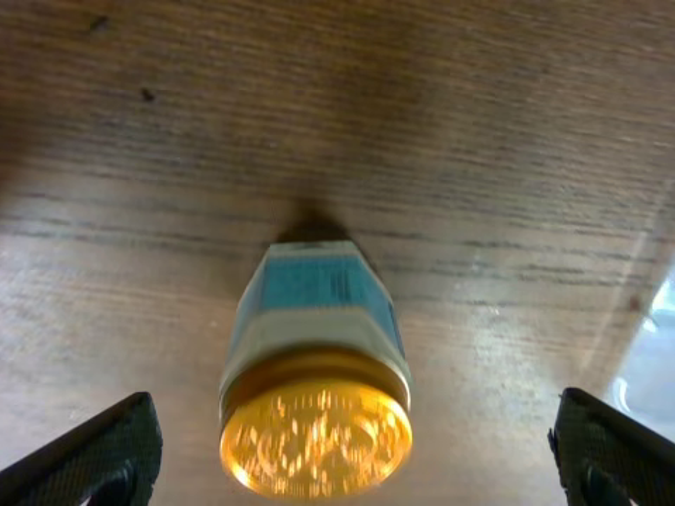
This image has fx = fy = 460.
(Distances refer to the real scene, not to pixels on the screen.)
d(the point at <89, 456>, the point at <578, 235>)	5.1 inches
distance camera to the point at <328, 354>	3.4 inches
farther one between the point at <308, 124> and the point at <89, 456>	the point at <308, 124>
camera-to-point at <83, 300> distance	5.3 inches
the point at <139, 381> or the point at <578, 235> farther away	the point at <139, 381>
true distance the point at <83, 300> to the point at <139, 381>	1.4 inches
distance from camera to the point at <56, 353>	5.7 inches
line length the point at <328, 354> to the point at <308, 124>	2.2 inches
